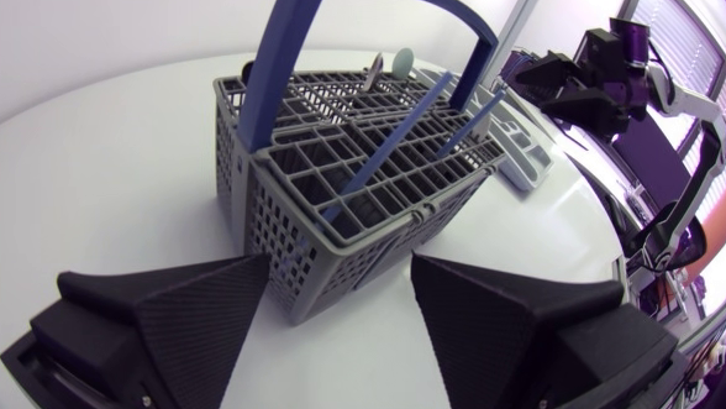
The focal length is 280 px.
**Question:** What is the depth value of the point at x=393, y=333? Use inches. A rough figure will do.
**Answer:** 9 in.

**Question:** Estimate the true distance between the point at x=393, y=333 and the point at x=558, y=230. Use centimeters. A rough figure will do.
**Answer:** 43 cm.

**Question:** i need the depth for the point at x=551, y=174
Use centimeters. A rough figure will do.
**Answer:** 63 cm.

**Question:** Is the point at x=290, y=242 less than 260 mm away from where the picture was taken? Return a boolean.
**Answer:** True

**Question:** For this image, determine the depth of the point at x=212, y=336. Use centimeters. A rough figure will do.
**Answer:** 6 cm.

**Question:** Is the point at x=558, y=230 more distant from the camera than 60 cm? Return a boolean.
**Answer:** False

